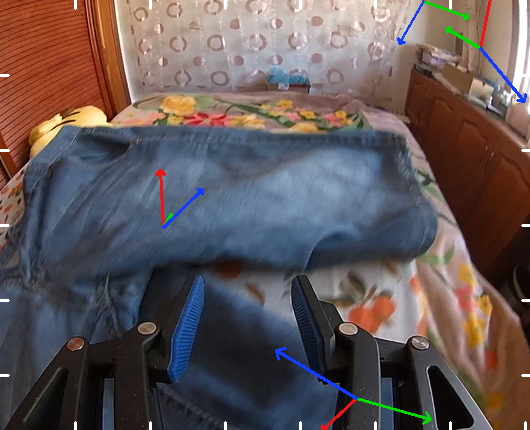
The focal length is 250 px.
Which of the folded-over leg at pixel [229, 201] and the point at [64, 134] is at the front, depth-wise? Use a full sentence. Measured from the camera, the closer of the folded-over leg at pixel [229, 201] and the point at [64, 134] is the folded-over leg at pixel [229, 201].
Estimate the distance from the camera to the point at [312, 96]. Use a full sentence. The camera is separated from the point at [312, 96] by 115.1 centimetres.
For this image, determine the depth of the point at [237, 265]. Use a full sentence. From the lens, the point at [237, 265] is about 18.5 centimetres away.
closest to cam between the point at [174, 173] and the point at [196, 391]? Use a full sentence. Of the point at [174, 173] and the point at [196, 391], the lower depth value goes to the point at [196, 391].
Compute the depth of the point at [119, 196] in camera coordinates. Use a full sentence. In camera coordinates, the point at [119, 196] has a depth of 22.0 centimetres.
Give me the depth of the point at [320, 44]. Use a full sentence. The distance between the lens and the point at [320, 44] is 149.7 centimetres.
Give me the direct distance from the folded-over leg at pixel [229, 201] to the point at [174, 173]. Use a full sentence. The vector from the folded-over leg at pixel [229, 201] to the point at [174, 173] has a length of 9.2 centimetres.
